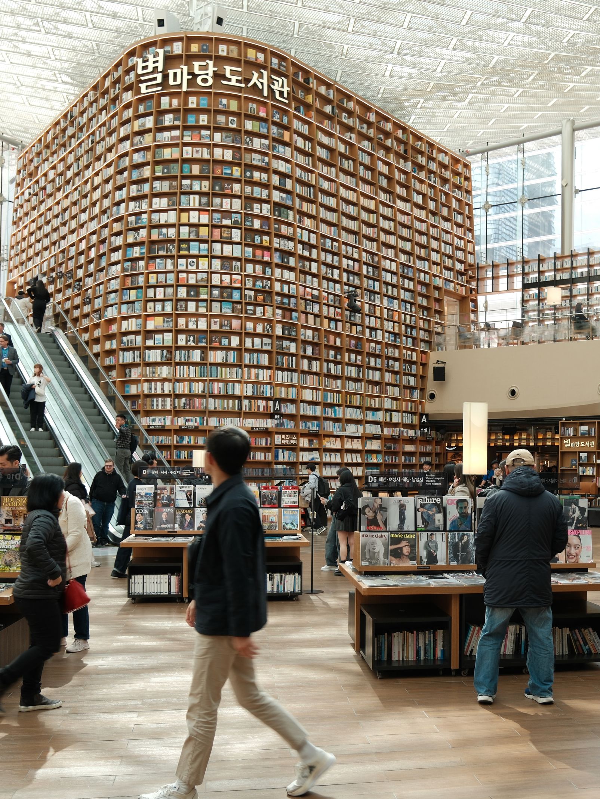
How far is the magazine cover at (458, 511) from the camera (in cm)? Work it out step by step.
Endpoints: (458, 496), (458, 531)
Physical span ~ 22.6 cm
Span in pixels = 531 - 496 = 35 px
Focal length ~ 830 px
Distance from the camera = focal length * physical span / span in pixels = 830 * 22.6 / 35 = 535.9 cm
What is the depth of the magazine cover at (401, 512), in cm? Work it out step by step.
Endpoints: (401, 497), (401, 531)
Physical span ~ 21.9 cm
Span in pixels = 531 - 497 = 34 px
Distance from the camera = focal length * physical span / span in pixels = 830 * 21.9 / 34 = 534.6 cm
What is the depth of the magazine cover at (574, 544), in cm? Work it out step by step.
Endpoints: (557, 557), (593, 557)
Physical span ~ 22.9 cm
Span in pixels = 593 - 557 = 36 px
Distance from the camera = focal length * physical span / span in pixels = 830 * 22.9 / 36 = 528.0 cm
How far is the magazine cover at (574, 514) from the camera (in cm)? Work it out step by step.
Endpoints: (574, 496), (574, 529)
Physical span ~ 22.2 cm
Span in pixels = 529 - 496 = 33 px
Distance from the camera = focal length * physical span / span in pixels = 830 * 22.2 / 33 = 558.4 cm
